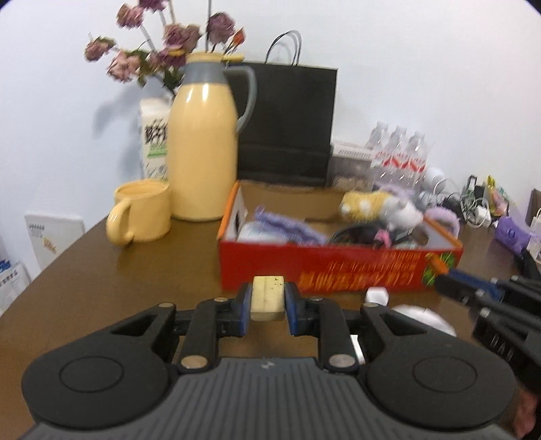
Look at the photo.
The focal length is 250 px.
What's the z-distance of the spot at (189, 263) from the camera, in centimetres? 33.4 cm.
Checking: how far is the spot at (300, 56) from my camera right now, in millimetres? 561 mm.
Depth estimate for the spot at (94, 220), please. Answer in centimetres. 76.2 cm.
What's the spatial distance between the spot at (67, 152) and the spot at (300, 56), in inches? 32.6 in.
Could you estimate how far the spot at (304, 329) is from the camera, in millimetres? 97 mm.
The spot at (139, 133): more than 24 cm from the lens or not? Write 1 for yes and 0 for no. 1
